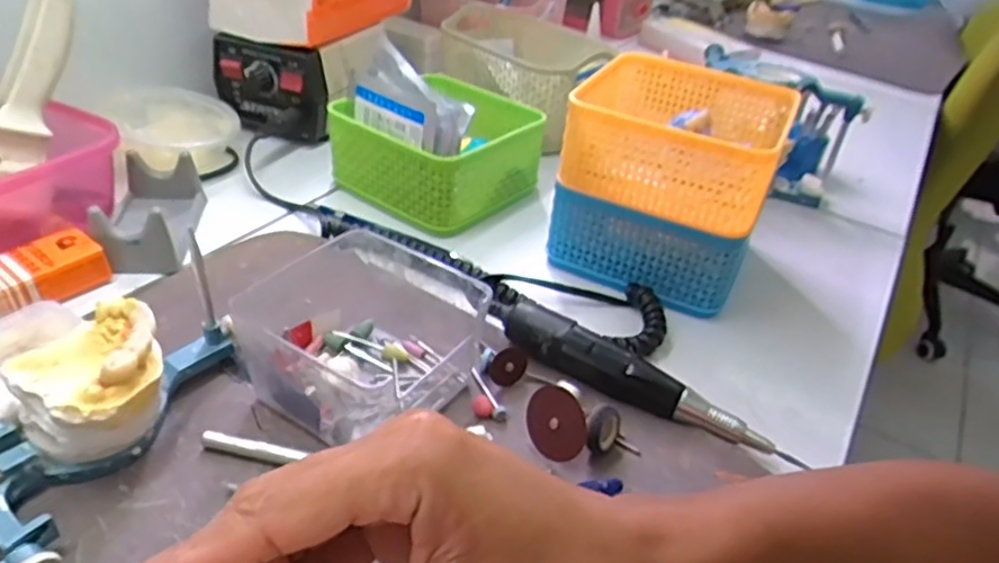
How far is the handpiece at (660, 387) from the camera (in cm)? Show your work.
Edge pixels: (491, 308), (808, 467)
Actual span ~ 19.4 cm
Span in pixels = sqrt((808 - 491)**2 + (467 - 308)**2) = 355 px
Focal length ~ 690 px
Distance = focal length * actual span / span in pixels = 690 * 19.4 / 355 = 37.7 cm
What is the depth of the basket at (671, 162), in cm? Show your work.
Edge pixels: (567, 109), (777, 169)
Actual span ~ 14.9 cm
Span in pixels = sqrt((777 - 567)**2 + (169 - 109)**2) = 218 px
Distance = focal length * actual span / span in pixels = 690 * 14.9 / 218 = 47.2 cm
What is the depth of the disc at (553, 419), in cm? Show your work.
Edge pixels: (556, 385), (556, 462)
Actual span ~ 3.8 cm
Span in pixels = 462 - 385 = 77 px
Distance = focal length * actual span / span in pixels = 690 * 3.8 / 77 = 34.1 cm
